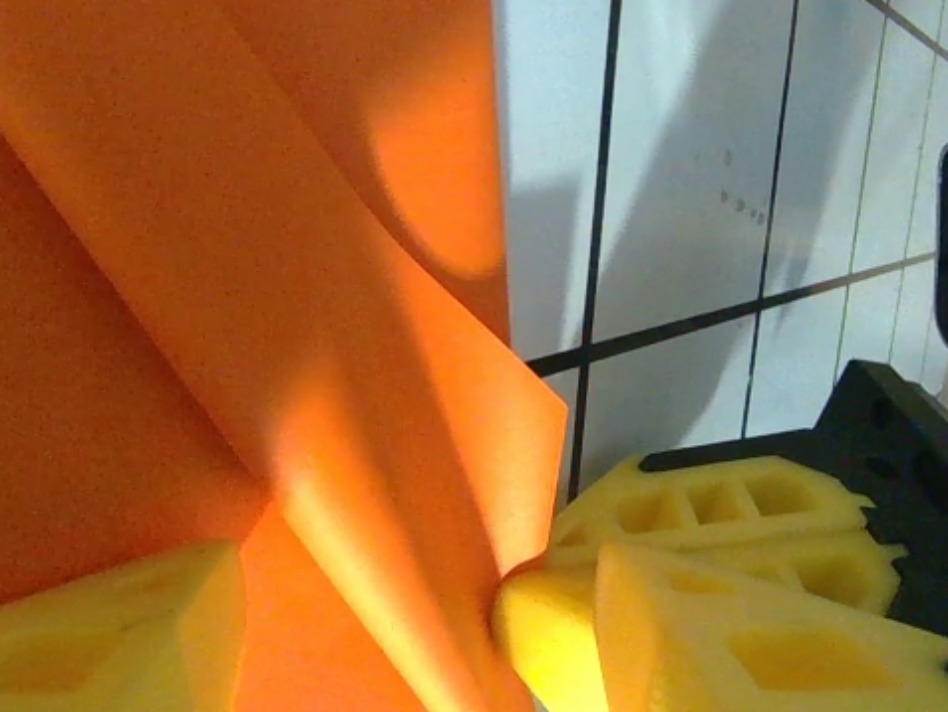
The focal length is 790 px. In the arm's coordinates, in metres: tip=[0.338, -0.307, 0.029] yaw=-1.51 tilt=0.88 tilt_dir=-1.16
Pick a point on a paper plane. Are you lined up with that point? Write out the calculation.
Paper plane: pixel (169, 307)
Spot straight below the gripper: (356, 551)
Gap right in the picture ≈ -0.022 m
Gap up in the picture ≈ 0.035 m
Picture right, in the arm's axes = (cos(yaw), sin(yaw)) = (cos(-1.51), sin(-1.51)) = (0.061, -0.998)
Picture up, in the arm's axes = (-sin(yaw), cos(yaw)) = (0.998, 0.061)
Move = gap right · picture right + gap up · picture up = -0.022 · (0.061, -0.998) + 0.035 · (0.998, 0.061) = (0.034, 0.024) m
Target = tip + move = (0.338, -0.307) + (0.034, 0.024) = (0.372, -0.283) m
Distance to move = √(0.034² + 0.024²) = 0.042 m
Lined up (within 0.02 m)? 0.042 ≥ 0.02, so no
